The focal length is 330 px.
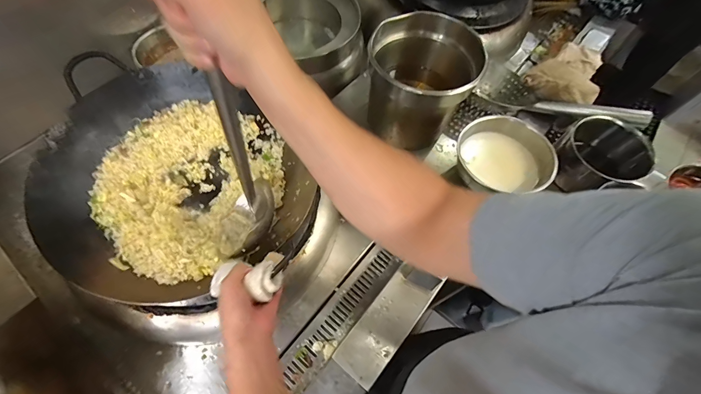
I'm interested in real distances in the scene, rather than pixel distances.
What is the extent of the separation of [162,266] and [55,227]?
0.515 ft

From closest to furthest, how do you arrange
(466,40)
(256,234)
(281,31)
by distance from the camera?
(256,234)
(466,40)
(281,31)

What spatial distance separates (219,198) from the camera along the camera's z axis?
1.969 feet

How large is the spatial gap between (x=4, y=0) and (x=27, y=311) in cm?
66.8

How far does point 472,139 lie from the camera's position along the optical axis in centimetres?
68.1

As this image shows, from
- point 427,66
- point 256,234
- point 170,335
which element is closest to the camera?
point 256,234

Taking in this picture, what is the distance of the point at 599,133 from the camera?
0.72 meters

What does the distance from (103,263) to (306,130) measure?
0.42 meters

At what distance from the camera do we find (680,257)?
0.17 metres

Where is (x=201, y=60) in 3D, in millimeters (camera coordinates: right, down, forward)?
(-118, -108, 252)

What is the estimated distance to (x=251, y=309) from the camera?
0.40 m

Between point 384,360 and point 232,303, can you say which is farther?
point 384,360

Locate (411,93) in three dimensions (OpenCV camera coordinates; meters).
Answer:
(0.108, -0.187, 0.591)

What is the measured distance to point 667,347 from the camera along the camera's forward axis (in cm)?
16.6

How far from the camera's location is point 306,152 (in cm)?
28.8

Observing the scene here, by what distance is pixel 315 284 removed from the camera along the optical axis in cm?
65.7

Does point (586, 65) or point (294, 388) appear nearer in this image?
point (294, 388)

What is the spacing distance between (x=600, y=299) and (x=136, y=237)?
58.4 centimetres

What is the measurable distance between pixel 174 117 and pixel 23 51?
1.572 feet

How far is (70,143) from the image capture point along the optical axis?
52.8 centimetres

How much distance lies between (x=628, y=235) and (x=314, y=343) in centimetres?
54.1

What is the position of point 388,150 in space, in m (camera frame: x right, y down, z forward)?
(0.034, -0.043, 0.304)

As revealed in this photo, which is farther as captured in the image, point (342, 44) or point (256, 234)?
point (342, 44)
